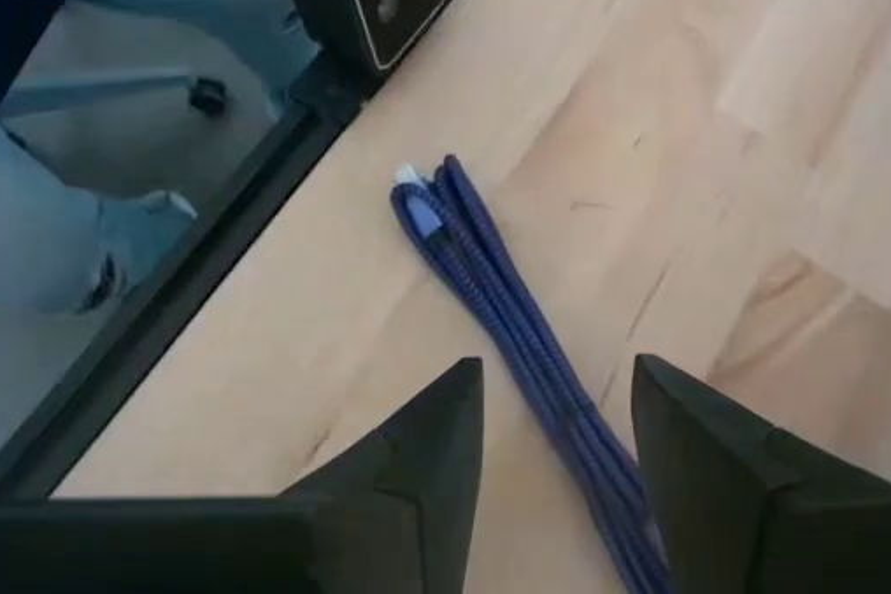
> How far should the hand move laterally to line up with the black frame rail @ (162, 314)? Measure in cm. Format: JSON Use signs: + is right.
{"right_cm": -12.0}
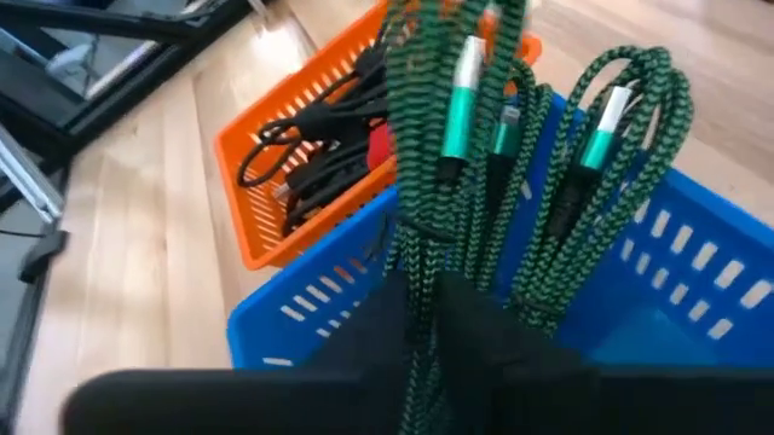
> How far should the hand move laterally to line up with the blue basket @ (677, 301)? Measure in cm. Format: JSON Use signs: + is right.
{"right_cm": 8.8}
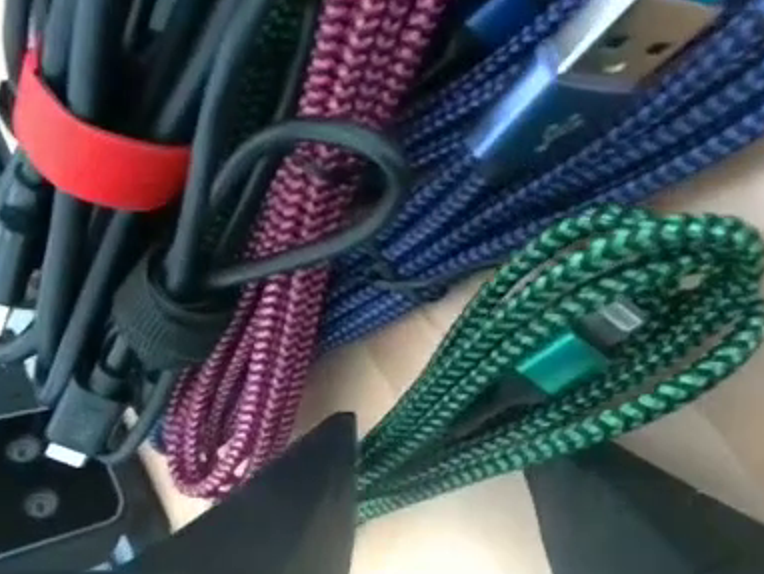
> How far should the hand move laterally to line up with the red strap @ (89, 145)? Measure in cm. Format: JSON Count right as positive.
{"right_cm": -5.2}
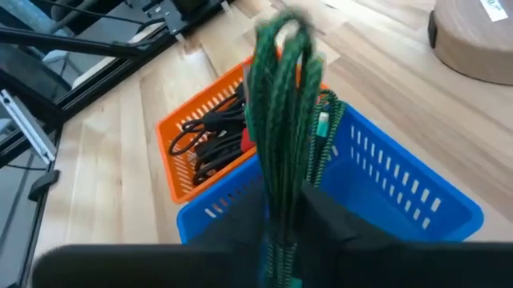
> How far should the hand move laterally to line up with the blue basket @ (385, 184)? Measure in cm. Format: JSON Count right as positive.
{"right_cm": 8.2}
